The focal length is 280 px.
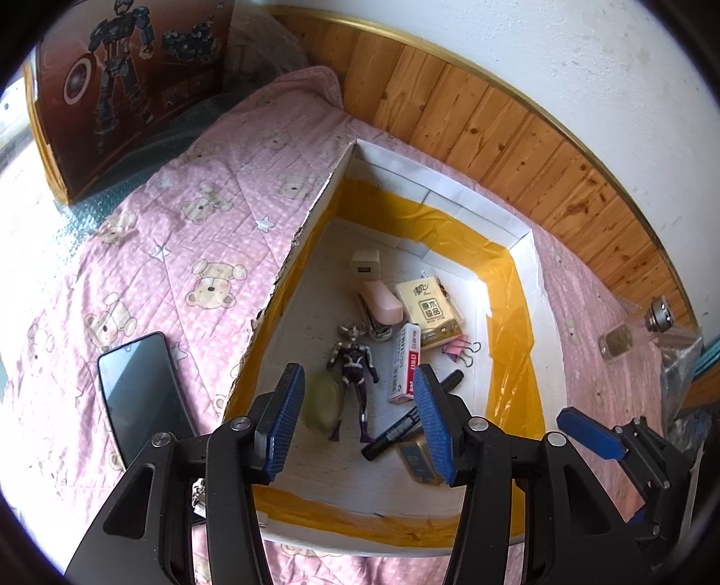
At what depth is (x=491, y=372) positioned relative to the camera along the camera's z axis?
10.50 inches

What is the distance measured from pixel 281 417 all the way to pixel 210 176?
36.6 cm

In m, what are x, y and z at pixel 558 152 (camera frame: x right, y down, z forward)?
(0.408, -0.295, 0.391)

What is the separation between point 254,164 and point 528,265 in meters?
0.384

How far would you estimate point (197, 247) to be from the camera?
0.878 feet

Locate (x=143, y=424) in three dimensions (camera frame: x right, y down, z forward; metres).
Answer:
(-0.181, 0.108, 0.167)

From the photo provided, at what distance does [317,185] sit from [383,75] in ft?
1.014

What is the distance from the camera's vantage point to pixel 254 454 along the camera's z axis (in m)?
0.067

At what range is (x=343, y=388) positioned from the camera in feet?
0.785

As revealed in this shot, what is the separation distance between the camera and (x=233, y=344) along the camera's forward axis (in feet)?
0.762

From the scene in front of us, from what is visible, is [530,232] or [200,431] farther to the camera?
[530,232]

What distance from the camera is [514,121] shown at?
394 mm

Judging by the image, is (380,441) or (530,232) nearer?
(380,441)

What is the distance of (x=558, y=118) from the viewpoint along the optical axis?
0.343m

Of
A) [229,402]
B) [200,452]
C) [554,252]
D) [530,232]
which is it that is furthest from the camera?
[554,252]

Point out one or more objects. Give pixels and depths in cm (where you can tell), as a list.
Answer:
- phone [137,396]: 17.6 cm
- small glass jar [630,335]
- box [524,236]: 27.1 cm
- green tape roll [323,403]: 22.9 cm

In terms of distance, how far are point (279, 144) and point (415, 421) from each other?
0.437 m

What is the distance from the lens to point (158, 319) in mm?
219
